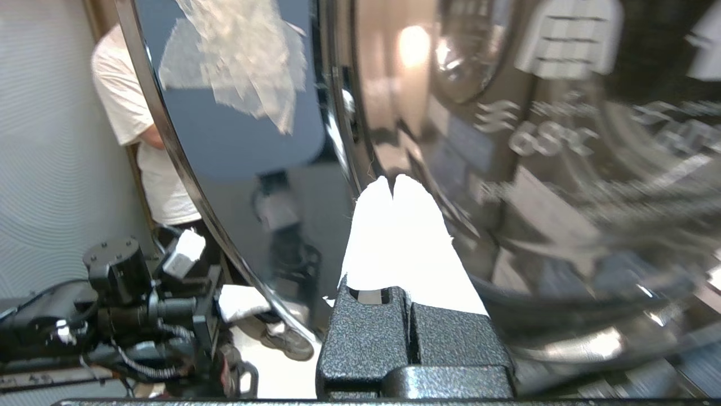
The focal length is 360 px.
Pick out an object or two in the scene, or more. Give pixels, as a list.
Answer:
- white shirt [129,113]

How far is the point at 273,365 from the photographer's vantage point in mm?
1596

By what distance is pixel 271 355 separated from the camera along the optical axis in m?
1.64
